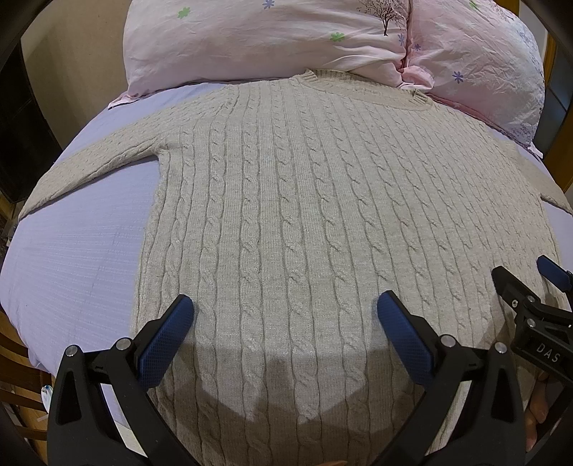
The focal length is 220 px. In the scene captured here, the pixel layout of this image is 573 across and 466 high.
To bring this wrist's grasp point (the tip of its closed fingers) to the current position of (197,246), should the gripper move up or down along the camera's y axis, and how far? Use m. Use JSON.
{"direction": "up", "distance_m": 0.028}

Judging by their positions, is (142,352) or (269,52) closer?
(142,352)

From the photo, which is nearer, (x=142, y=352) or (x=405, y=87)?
(x=142, y=352)

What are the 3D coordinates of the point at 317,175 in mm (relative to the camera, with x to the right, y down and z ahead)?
(25, -47, 167)

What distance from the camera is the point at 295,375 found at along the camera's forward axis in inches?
3.74

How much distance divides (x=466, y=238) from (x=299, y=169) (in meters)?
0.150

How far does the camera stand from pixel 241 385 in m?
0.092

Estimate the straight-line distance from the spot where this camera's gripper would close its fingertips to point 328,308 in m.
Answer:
0.029

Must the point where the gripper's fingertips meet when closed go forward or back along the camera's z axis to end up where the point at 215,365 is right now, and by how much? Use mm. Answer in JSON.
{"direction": "back", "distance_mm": 34}

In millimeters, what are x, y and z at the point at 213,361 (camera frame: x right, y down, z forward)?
(-37, 65, 98)

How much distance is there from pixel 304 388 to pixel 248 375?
29 millimetres

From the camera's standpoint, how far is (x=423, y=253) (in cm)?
12.9

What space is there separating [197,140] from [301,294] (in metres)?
0.176

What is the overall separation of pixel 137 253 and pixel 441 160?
30.0 centimetres

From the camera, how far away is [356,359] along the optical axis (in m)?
0.098

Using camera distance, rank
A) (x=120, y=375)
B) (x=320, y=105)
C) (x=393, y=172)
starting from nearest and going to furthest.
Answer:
(x=120, y=375) → (x=393, y=172) → (x=320, y=105)

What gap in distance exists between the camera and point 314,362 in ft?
0.323

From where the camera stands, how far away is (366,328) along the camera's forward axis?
107mm

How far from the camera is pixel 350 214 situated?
0.480ft

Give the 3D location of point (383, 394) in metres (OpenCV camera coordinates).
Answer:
(0.052, 0.084, 0.086)

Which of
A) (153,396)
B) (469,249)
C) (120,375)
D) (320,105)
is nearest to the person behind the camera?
(120,375)

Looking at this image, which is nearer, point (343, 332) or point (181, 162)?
point (343, 332)

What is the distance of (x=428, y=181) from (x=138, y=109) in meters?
0.441

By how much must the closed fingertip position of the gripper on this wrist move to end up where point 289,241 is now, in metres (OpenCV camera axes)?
(0.003, -0.032, 0.005)

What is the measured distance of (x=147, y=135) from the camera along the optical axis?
0.201 meters

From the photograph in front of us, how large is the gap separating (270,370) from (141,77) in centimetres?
49.5

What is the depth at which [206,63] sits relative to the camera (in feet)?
0.904
